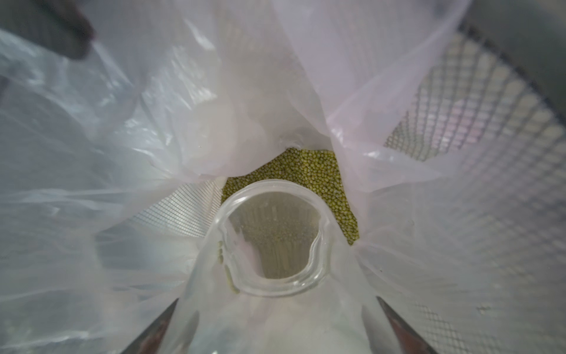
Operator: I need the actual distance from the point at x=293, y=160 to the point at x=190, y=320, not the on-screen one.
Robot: 19.6 centimeters
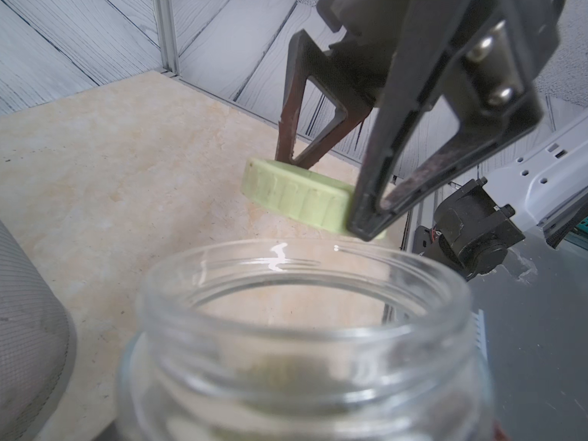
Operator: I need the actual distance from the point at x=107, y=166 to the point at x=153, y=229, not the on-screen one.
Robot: 15.2 centimeters
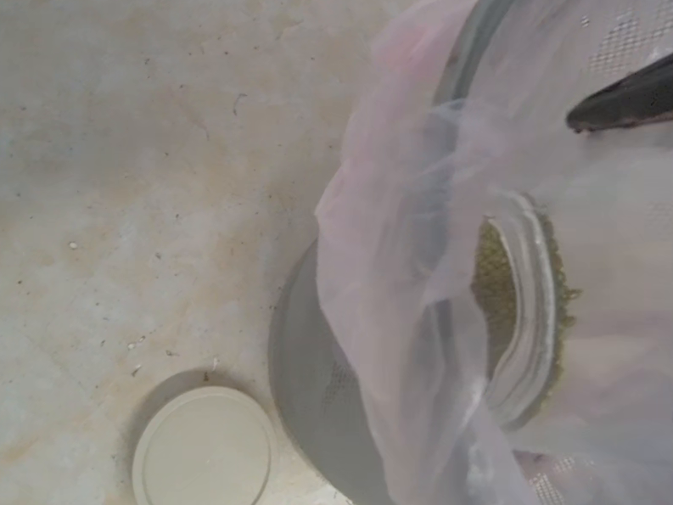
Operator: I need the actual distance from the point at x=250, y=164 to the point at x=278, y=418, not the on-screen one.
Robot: 15.7 centimeters
